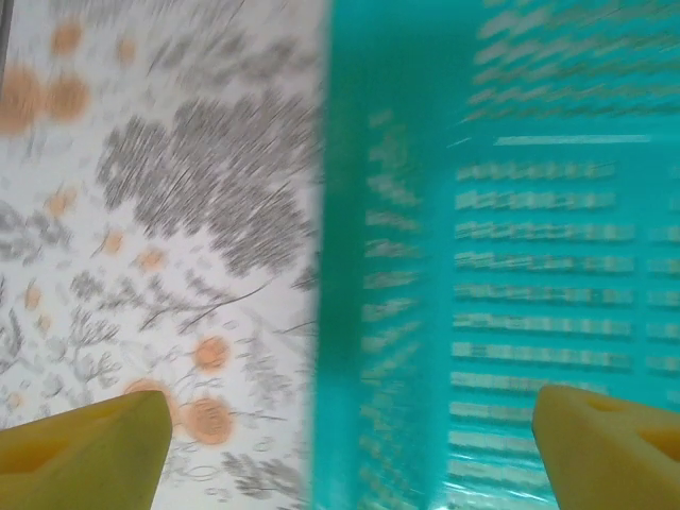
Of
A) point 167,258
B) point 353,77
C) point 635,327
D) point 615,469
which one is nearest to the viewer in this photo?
point 615,469

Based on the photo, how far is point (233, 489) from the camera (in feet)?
0.772

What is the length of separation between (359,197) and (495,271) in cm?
8.0

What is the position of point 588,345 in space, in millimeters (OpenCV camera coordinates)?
(119, 44, 200)

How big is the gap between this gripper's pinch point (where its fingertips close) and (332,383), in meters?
0.136

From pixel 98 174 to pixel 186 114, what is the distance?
0.069 meters

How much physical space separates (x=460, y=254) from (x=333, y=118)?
10.1 cm

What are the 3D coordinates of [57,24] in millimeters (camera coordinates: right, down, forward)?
(-184, -148, 263)

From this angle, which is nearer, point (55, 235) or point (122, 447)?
point (122, 447)

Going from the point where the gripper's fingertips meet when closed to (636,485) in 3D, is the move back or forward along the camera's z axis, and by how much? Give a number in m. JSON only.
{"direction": "back", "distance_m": 0.031}

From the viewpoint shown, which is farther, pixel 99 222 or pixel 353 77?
pixel 99 222

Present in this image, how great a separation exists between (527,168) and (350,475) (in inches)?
7.33

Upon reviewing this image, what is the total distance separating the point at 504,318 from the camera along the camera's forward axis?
208 mm

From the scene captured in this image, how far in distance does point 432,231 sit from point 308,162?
0.255 ft

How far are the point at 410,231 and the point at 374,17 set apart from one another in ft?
0.388

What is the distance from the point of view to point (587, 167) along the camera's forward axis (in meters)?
0.202

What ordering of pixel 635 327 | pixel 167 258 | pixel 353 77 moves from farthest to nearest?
1. pixel 167 258
2. pixel 353 77
3. pixel 635 327

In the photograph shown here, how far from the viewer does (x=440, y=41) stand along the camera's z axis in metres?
0.216

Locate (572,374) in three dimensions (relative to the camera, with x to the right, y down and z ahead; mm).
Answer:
(112, 58, 202)

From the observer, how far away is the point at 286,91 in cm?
23.3

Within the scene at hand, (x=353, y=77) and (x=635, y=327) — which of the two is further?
(x=353, y=77)

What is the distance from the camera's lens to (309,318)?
22.8 centimetres

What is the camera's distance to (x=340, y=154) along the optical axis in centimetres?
22.6

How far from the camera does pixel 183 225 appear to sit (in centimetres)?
24.4

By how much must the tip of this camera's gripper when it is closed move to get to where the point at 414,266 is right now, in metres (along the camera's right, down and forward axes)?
(0.036, -0.029, 0.124)

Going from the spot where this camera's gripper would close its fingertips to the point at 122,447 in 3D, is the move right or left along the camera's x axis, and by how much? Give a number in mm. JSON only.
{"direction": "left", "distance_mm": 43}

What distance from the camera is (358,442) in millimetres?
222
